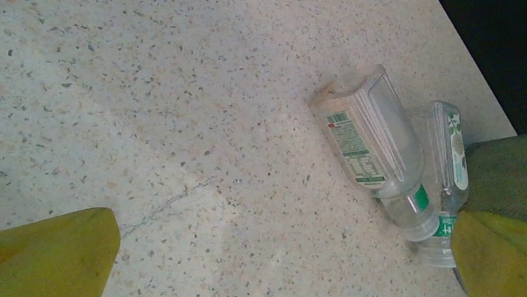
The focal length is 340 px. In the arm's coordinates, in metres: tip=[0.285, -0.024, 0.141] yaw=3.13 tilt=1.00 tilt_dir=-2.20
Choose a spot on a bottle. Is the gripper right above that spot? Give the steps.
Bottle: at (358, 109)
Going straight down, the gripper lands at: (126, 213)
Offset right in the image ≈ 0.147 m
Offset up in the image ≈ 0.078 m
Image right, in the arm's axes = (cos(yaw), sin(yaw)) = (cos(3.13), sin(3.13)) = (-1.000, 0.012)
Image up, in the arm's axes = (-sin(yaw), cos(yaw)) = (-0.012, -1.000)
Move = offset right * image right + offset up * image up = 0.147 * (-1.000, 0.012) + 0.078 * (-0.012, -1.000) = (-0.148, -0.076) m
Target = tip + move = (0.285, -0.024) + (-0.148, -0.076) = (0.137, -0.100) m
Distance to move = sqrt((-0.148)^2 + (-0.076)^2) = 0.166 m
Lined up (within 0.02 m)? 0.166 >= 0.02, so no
